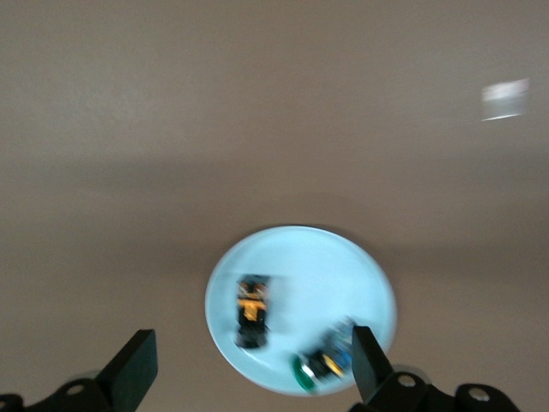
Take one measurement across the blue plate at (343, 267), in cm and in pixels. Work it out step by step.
True size ≈ 18.7 cm
Edge pixels: (236, 370), (361, 248)
Apparent size = √((361 - 236)² + (370 - 248)²) = 175 px
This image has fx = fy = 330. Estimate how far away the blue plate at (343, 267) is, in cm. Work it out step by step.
Depth = focal length × true size / apparent size = 330 × 18.7 / 175 = 35.3 cm
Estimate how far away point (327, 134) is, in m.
0.308
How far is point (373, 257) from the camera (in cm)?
32.9
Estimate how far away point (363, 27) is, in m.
0.285
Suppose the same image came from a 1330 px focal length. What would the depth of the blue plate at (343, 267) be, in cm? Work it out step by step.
Depth = focal length × true size / apparent size = 1330 × 18.7 / 175 = 142.1 cm
